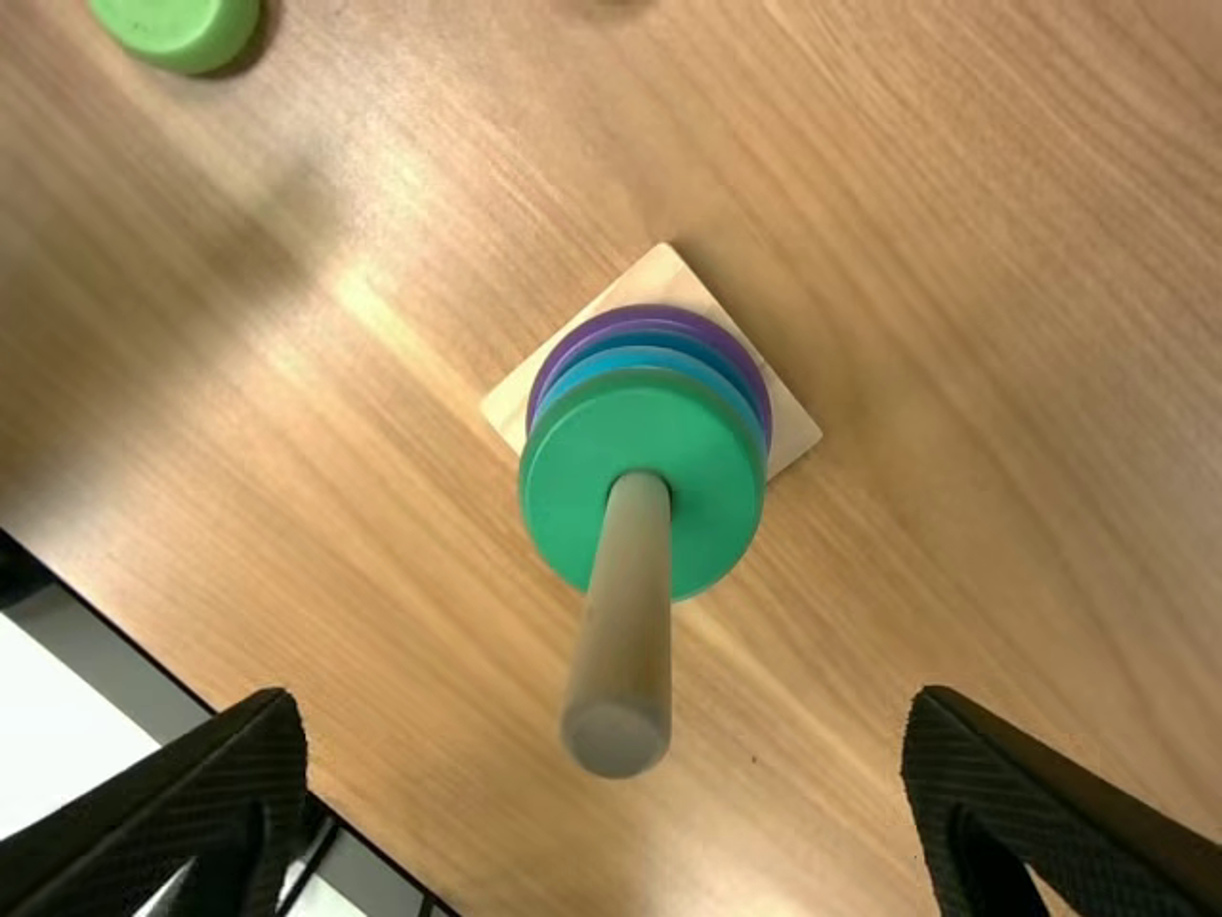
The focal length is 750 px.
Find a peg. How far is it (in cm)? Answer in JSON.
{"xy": [619, 650], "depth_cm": 9.8}
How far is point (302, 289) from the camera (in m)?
0.264
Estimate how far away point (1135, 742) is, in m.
0.291
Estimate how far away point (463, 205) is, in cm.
25.2
